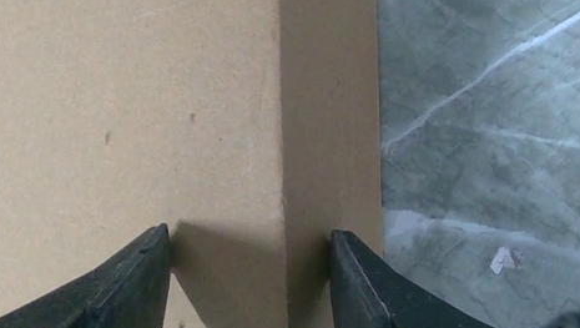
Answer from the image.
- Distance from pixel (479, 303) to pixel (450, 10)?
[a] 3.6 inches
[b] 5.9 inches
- [a] 3.6 inches
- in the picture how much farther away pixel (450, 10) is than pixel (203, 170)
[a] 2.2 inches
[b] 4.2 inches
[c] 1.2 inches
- [c] 1.2 inches
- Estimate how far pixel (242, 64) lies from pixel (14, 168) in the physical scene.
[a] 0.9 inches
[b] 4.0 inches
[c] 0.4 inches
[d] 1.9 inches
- [b] 4.0 inches
